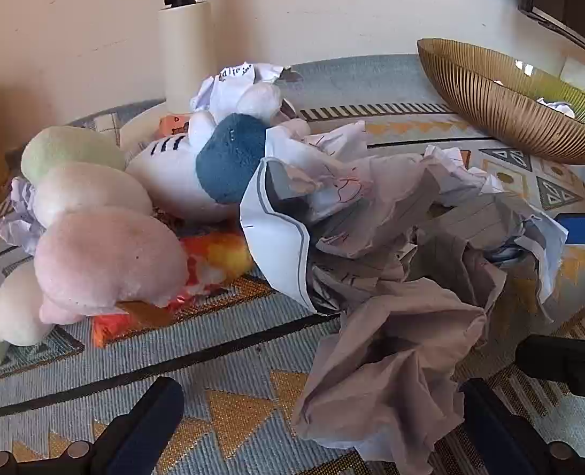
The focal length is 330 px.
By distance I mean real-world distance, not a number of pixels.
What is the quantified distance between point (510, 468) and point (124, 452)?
3.94 inches

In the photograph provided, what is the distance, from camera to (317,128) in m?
0.252

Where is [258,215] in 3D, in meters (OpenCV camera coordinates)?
(-0.010, -0.007, 0.095)

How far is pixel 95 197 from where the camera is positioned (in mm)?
97

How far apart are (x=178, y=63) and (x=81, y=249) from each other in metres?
0.225

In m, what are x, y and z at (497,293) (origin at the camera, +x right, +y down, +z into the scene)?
(0.078, 0.019, 0.108)

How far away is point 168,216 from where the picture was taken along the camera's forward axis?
0.474ft

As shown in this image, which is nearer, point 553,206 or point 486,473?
point 486,473

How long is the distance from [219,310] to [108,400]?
0.064 m

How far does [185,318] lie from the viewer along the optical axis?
14.0 cm

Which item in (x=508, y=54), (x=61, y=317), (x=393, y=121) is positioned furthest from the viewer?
(x=508, y=54)

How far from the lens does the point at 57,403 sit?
105 millimetres

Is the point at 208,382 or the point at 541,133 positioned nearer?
the point at 208,382

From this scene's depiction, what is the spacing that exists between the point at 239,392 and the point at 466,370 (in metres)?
0.095

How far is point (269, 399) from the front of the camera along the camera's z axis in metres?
0.112

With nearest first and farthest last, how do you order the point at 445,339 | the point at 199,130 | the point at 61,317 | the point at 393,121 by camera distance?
the point at 445,339 → the point at 61,317 → the point at 199,130 → the point at 393,121

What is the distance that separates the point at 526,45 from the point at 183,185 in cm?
62.9

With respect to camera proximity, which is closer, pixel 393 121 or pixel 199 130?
pixel 199 130

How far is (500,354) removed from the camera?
4.77 inches

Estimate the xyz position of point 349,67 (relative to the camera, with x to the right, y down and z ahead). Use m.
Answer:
(0.065, -0.213, 0.365)

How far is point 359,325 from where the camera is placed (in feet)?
0.273

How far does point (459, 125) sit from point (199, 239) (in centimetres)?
27.4

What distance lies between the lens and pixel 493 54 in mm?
351
